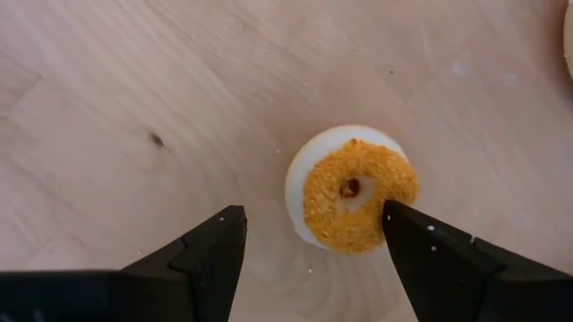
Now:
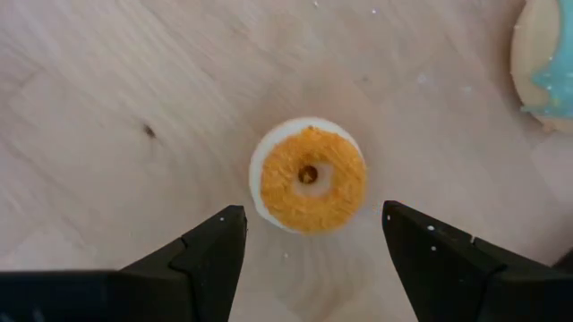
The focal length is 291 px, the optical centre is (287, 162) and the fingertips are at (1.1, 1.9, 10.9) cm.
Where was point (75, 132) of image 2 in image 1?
[77, 143]
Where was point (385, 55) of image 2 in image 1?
[415, 42]
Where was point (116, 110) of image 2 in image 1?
[120, 118]
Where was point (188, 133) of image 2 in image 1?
[198, 140]
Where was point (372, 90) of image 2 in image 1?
[402, 84]
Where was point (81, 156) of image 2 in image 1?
[84, 168]
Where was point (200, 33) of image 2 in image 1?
[206, 29]
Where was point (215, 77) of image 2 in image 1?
[223, 77]
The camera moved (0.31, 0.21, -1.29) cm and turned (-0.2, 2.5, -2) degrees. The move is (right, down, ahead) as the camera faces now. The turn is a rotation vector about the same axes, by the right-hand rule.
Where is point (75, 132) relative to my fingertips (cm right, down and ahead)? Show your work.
Same point in image 1: (77, 143)
Lens distortion: small
Corrected for the turn = (77, 143) rotated by (0.2, -2.5, 2) degrees = (58, 134)
Parallax in x = 58 - 75 = -17 px
Pixels from centre = 58 - 287 = -229 px
Depth = (focal length · move right - pixels from centre · move ahead) / parallax = (291 · 0.31 - (-229) · (-1.29)) / (-17) = (90.21 - 295.41) / (-17) = -205.2 / (-17) = 12.1 cm
Right of the camera = (x - centre x) · depth / focal length = (75 - 287) · 12.1 / 291 = -8.8 cm
Down from the camera = (y - centre y) · depth / focal length = (132 - 162) · 12.1 / 291 = -1.2 cm
Offset = (right, down, depth) - fingertips = (-8.8, -1.2, 12.1) - (1.1, 1.9, 10.9) = (-9.9, -3.1, 1.2) cm
Would closing now pinch that exact spot? no
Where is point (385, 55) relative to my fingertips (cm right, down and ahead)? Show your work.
Same point in image 1: (415, 42)
Lens distortion: small
Corrected for the turn = (415, 42) rotated by (0.2, -2.5, 2) degrees = (404, 47)
Parallax in x = 404 - 385 = 19 px
Pixels from centre = 404 - 287 = 117 px
Depth = (focal length · move right - pixels from centre · move ahead) / parallax = (291 · 0.31 - 117 · (-1.29)) / 19 = (90.21 - (-150.93)) / 19 = 241.14 / 19 = 12.7 cm
Right of the camera = (x - centre x) · depth / focal length = (385 - 287) · 12.7 / 291 = 4.3 cm
Down from the camera = (y - centre y) · depth / focal length = (55 - 162) · 12.7 / 291 = -4.7 cm
Offset = (right, down, depth) - fingertips = (4.3, -4.7, 12.7) - (1.1, 1.9, 10.9) = (3.2, -6.6, 1.8) cm
Would closing now pinch that exact spot? no
